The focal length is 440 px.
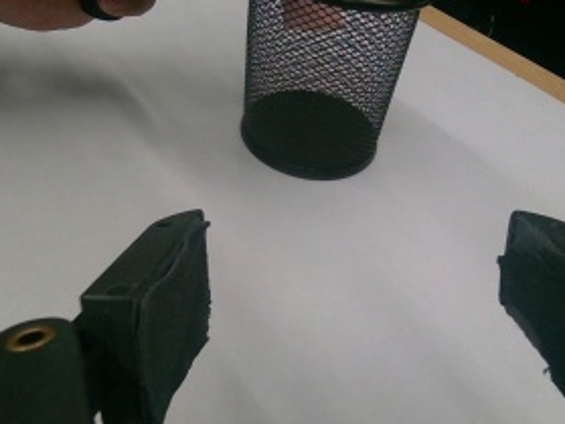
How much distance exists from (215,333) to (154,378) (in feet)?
0.336

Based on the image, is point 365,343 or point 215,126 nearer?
point 365,343

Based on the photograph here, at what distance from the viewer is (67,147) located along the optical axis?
23.5cm

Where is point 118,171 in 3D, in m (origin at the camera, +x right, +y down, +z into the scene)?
(-0.081, -0.020, 0.226)

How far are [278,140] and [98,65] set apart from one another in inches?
5.56

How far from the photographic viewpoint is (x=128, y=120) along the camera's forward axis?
0.256 meters

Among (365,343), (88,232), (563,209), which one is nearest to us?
(365,343)

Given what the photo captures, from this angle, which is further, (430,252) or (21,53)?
(21,53)

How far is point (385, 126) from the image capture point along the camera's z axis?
28.5cm

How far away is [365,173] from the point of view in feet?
0.817

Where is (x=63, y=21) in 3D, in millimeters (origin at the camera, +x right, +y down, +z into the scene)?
(-113, -99, 237)

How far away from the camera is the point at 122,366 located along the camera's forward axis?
0.068 meters

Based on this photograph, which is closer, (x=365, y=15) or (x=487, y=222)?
(x=365, y=15)

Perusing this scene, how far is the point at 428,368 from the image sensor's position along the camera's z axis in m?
0.170

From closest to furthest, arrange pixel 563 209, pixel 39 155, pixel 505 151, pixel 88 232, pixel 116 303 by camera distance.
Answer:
pixel 116 303 < pixel 88 232 < pixel 39 155 < pixel 563 209 < pixel 505 151

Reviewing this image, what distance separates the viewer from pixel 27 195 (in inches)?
8.20

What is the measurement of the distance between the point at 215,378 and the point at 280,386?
23 mm

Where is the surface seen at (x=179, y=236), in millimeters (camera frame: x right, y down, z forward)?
(-20, 5, 86)

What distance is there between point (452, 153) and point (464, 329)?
5.13 inches

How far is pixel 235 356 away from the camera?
0.166m

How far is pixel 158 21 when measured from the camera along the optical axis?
0.343 m

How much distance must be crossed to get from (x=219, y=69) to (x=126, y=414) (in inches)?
10.63

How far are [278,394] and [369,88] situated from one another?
0.140 metres
